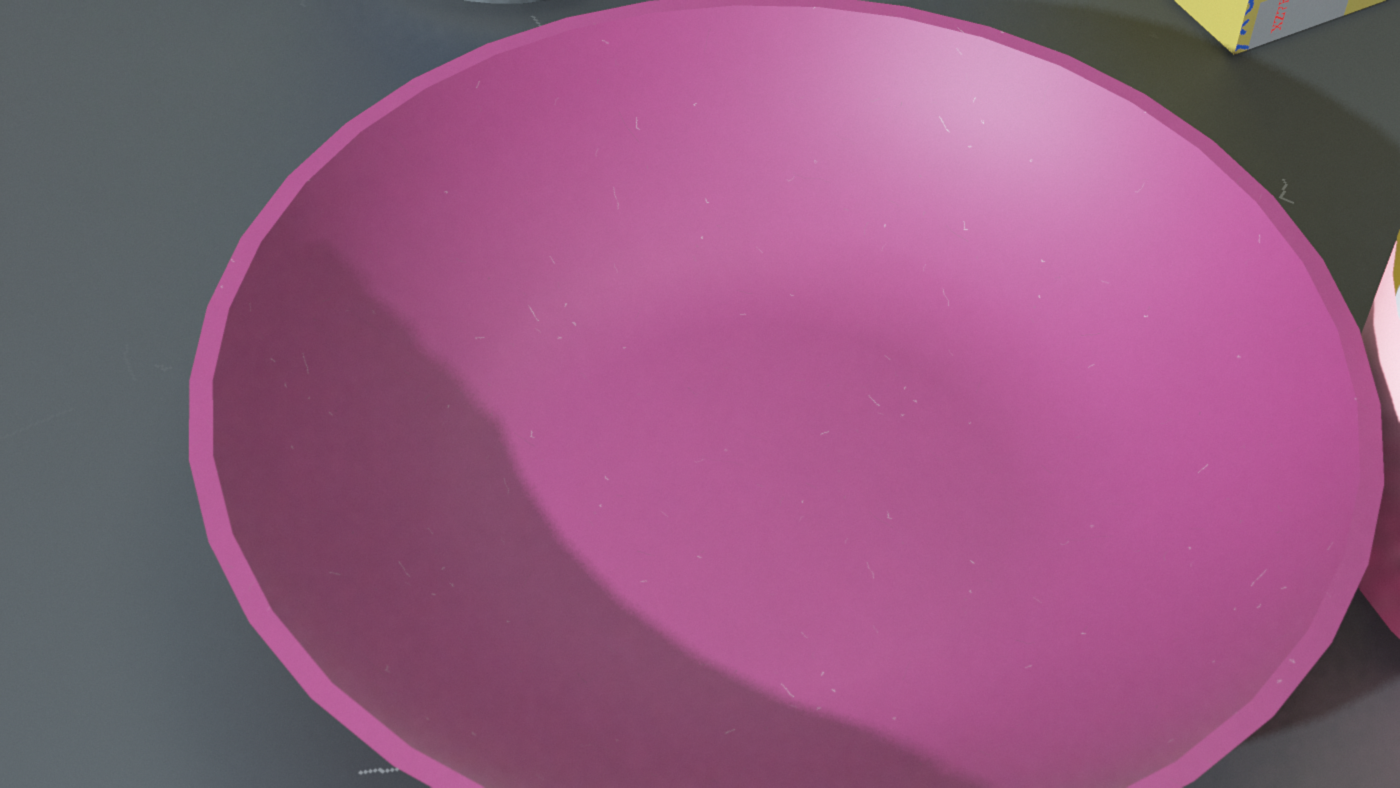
**Question:** farther from camera: pixel (481, 661) than pixel (937, 177)? (Y/N)
**Answer:** N

**Question:** What is the Euclidean distance between the bowl at (784, 415) and pixel (937, 177) (centimetres)?
**Answer:** approximately 5 cm

**Question:** I need the actual distance from pixel (1072, 311) to pixel (1269, 38), not the on-screen one. (in centimetres)
**Answer:** approximately 9 cm

**Question:** Q: distance between pixel (1279, 600) and pixel (481, 661) (centimetres)?
**Answer:** approximately 10 cm

**Question:** Which one's further back, the bowl at (784, 415) or pixel (1269, 38)?
**Answer:** pixel (1269, 38)

**Question:** Pixel (1279, 600) further away than pixel (1072, 311)? (Y/N)
**Answer:** N

**Question:** Depth to pixel (603, 128), please. (in centimetres)
**Answer:** approximately 32 cm

**Question:** Find the distance between pixel (603, 128) and pixel (1118, 372). (in centimetres)
**Answer:** approximately 9 cm

